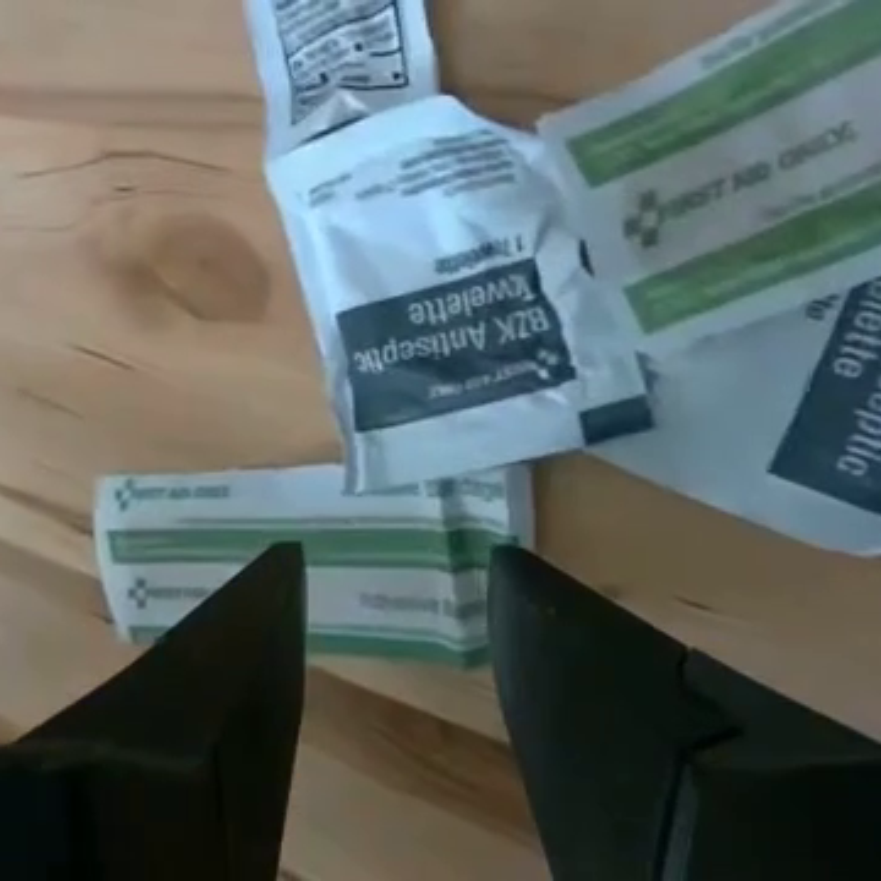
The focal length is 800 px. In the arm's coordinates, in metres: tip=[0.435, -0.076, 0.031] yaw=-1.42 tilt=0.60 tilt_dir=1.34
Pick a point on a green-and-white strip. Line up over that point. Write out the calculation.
Green-and-white strip: at (378, 578)
Spot straight below the gripper: (474, 553)
Offset right in the picture ≈ -0.018 m
Offset up in the picture ≈ -0.006 m
Picture right, in the arm's axes = (cos(yaw), sin(yaw)) = (cos(-1.42), sin(-1.42)) = (0.150, -0.989)
Picture up, in the arm's axes = (-sin(yaw), cos(yaw)) = (0.989, 0.150)
Move = offset right · picture right + offset up · picture up = -0.018 · (0.150, -0.989) + (-0.006) · (0.989, 0.150) = (-0.009, 0.017) m
Target = tip + move = (0.435, -0.076) + (-0.009, 0.017) = (0.426, -0.059) m
Distance to move = √((-0.009)² + 0.017²) = 0.019 m
Lined up before the move (within 0.02 m)? 0.019 < 0.02, so yes
